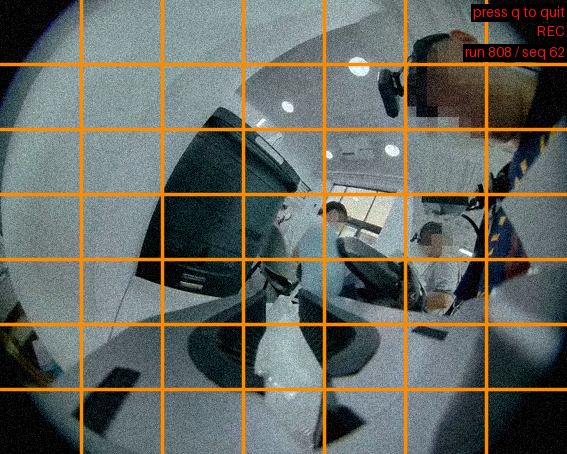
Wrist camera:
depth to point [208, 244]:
0.47m.
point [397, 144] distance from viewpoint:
3.26m.
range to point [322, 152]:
5.77m.
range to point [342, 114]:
3.49m.
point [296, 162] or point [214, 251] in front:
Point [214, 251].
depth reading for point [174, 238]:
0.39m.
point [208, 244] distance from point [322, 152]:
6.72m.
